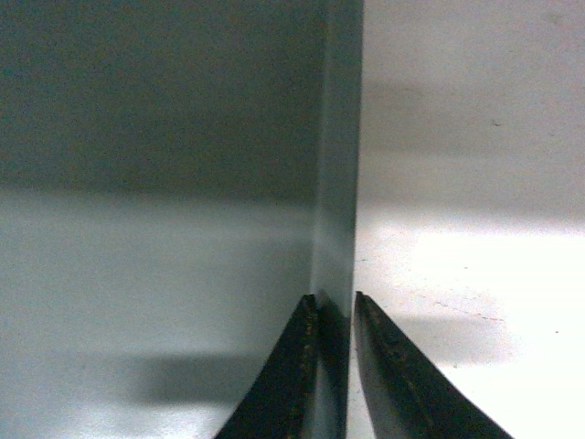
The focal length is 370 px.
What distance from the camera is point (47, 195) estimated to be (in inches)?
4.19

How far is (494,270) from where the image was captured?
0.11 m

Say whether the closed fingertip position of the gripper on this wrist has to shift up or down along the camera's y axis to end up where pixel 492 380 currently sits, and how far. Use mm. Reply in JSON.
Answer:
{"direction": "down", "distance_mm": 22}

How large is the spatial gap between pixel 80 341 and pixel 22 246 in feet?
0.11

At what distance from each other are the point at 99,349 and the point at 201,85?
0.08 meters

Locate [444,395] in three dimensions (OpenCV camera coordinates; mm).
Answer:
(26, 30, 66)

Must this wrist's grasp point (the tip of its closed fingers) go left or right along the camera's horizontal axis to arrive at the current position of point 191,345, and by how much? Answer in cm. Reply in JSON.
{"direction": "left", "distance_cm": 3.9}

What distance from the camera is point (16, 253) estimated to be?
104 millimetres

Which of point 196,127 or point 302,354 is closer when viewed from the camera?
point 302,354

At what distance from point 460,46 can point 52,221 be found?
0.14 metres

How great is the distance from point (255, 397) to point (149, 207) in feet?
0.21

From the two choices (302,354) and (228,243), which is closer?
(302,354)

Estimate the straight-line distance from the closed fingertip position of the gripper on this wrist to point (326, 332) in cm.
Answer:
0.9

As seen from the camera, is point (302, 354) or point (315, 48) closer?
point (302, 354)

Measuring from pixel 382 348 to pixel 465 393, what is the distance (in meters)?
0.05

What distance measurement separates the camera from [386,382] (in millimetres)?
72

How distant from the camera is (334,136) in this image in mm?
109

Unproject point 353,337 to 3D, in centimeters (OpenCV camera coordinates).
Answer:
(1.3, 2.7, 9.0)

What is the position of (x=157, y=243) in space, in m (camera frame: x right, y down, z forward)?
(-0.041, 0.005, 0.105)

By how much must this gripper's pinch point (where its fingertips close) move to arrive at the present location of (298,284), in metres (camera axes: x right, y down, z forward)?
(-0.009, -0.007, 0.003)

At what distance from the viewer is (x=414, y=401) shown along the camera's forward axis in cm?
6.4

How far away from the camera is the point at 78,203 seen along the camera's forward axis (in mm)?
106

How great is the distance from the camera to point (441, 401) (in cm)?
6.5

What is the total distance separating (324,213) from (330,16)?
0.06m

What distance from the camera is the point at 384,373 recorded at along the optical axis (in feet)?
0.24
